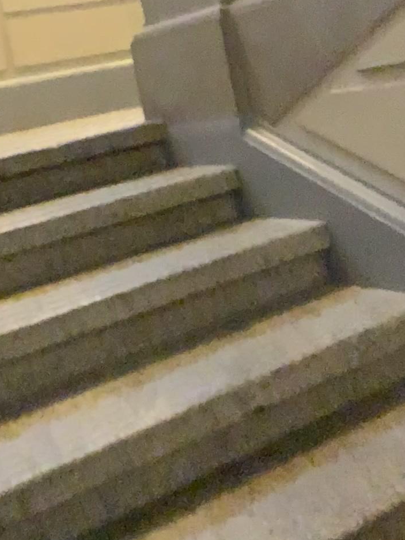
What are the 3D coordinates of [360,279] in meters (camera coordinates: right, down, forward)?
(0.38, 0.02, 2.25)

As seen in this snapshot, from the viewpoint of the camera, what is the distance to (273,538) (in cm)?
148

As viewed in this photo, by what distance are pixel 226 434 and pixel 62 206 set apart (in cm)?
86

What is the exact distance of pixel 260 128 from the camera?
246 centimetres

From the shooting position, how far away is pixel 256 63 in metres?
2.42

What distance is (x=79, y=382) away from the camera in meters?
1.94

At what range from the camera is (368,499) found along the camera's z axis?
5.07 ft

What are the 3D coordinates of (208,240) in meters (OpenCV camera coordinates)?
(0.02, -0.07, 2.30)

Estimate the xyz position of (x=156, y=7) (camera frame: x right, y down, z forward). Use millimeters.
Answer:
(-134, -779, 2686)

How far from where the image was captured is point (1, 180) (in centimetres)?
255

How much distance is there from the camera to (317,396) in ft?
6.23

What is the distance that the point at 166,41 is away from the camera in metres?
2.65

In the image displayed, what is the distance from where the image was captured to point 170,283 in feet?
6.74
